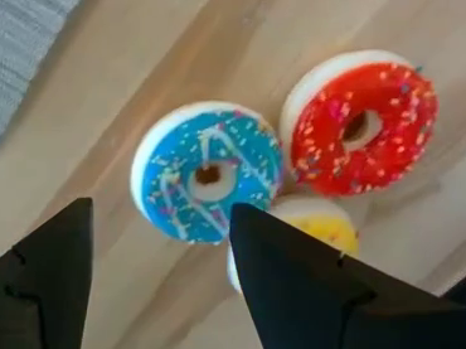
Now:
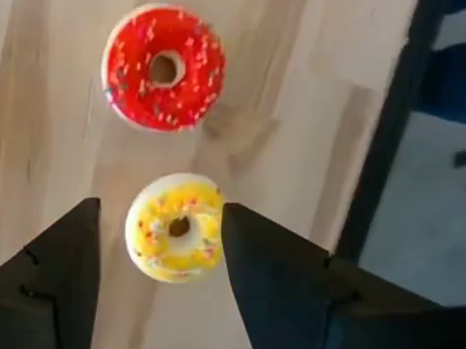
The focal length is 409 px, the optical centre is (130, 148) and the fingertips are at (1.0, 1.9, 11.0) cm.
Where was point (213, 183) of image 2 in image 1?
[351, 223]
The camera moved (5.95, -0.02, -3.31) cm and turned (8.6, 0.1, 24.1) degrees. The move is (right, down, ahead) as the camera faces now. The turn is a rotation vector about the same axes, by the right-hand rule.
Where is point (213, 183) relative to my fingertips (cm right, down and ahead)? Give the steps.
Same point in image 1: (351, 223)
Lens distortion: small
Without the rotation = (351, 223) rotated by (-8.6, -0.1, -24.1) degrees = (379, 186)
Parallax in x = 379 - 213 = 166 px
Pixels from centre = 379 - 130 = 249 px
Depth = (focal length · move right - pixels from centre · move ahead) / parallax = (409 · 5.95 - 249 · (-3.31)) / 166 = (2433.55 - (-824.19)) / 166 = 3257.74 / 166 = 19.6 cm
Right of the camera = (x - centre x) · depth / focal length = (213 - 130) · 19.6 / 409 = 4.0 cm
Down from the camera = (y - centre y) · depth / focal length = (183 - 148) · 19.6 / 409 = 1.7 cm
Offset = (right, down, depth) - fingertips = (4.0, 1.7, 19.6) - (1.0, 1.9, 11.0) = (3.0, -0.2, 8.6) cm
Would the fingertips close on that exact spot? no
